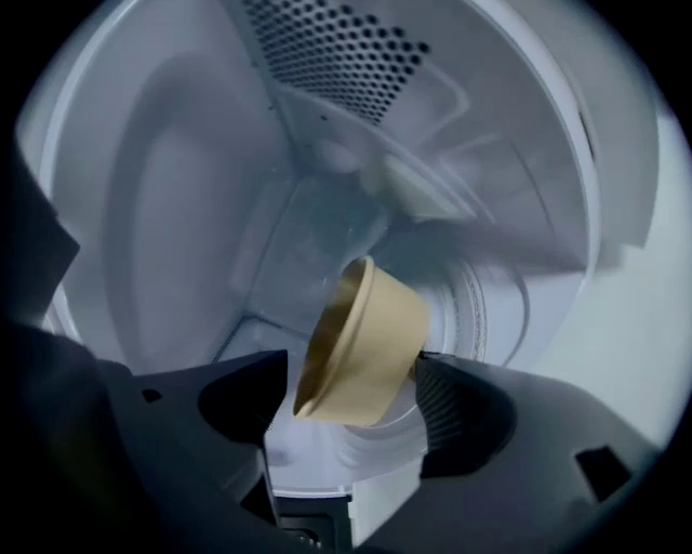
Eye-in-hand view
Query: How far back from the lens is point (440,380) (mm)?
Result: around 54 mm
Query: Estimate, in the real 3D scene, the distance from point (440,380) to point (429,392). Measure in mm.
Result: around 15 mm
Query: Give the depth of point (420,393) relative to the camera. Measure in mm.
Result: around 73 mm
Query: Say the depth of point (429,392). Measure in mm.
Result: around 63 mm
